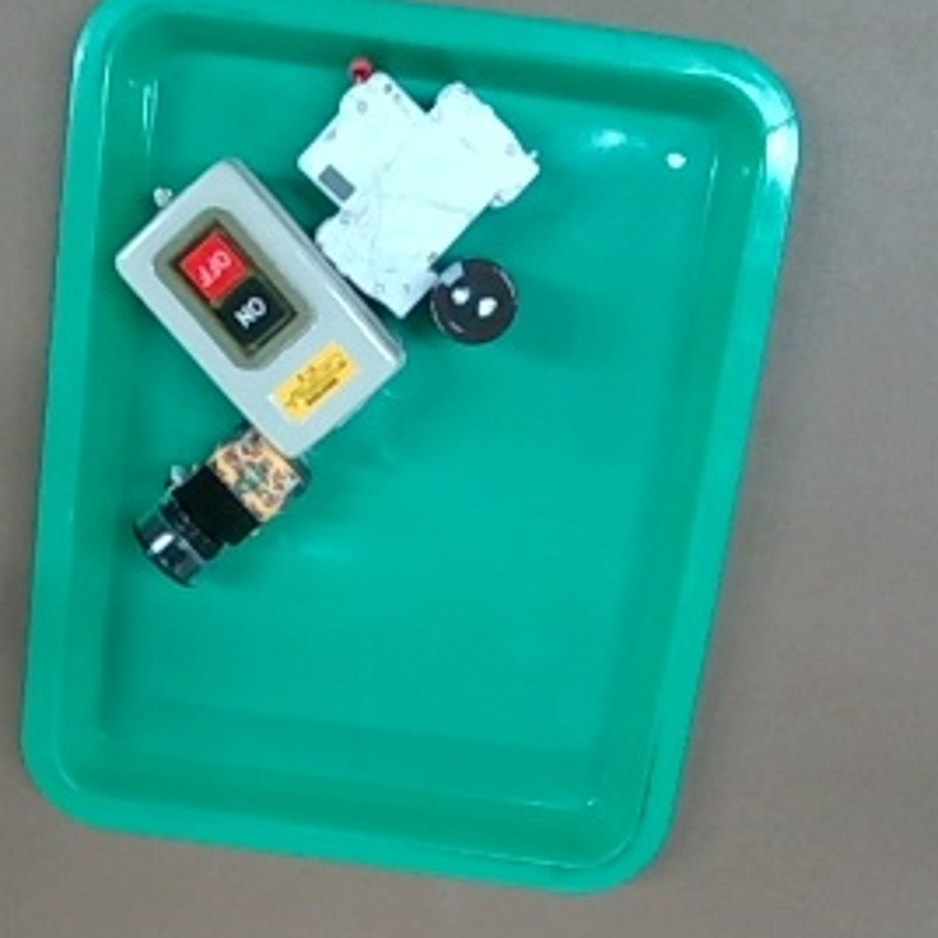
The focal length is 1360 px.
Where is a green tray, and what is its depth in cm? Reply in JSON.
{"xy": [442, 677], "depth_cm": 56.1}
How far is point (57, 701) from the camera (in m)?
0.541
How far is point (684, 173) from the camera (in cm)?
50.8
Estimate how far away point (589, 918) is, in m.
0.585
